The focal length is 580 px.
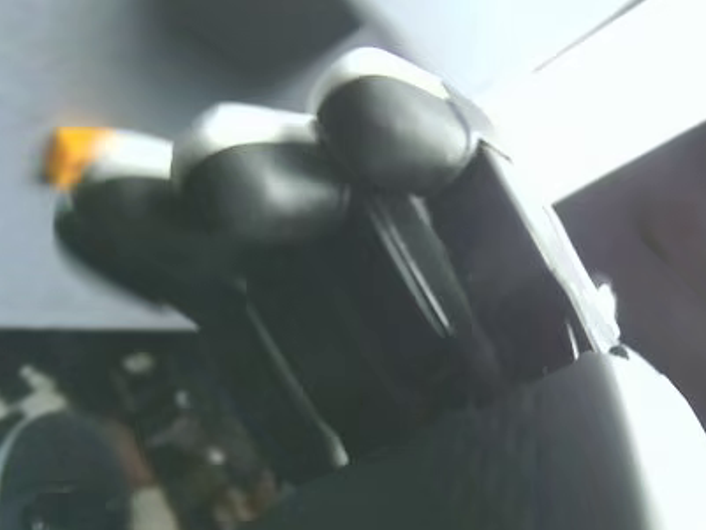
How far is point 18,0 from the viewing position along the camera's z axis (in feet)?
0.857

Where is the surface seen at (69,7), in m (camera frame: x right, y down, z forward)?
(-0.128, -0.115, 0.277)

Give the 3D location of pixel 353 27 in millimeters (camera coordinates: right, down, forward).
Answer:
(0, -152, 403)

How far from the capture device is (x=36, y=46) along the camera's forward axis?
0.926 ft

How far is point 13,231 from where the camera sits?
1.211ft

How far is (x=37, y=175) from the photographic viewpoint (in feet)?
1.133

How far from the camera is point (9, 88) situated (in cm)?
29.0

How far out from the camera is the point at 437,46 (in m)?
0.193

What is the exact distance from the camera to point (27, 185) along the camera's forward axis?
34.7cm

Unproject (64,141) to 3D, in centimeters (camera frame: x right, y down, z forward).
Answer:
(-15.7, -6.6, 32.6)

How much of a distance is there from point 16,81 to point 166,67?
0.078m

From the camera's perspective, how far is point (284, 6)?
35.3cm

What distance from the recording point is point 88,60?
30.6 cm
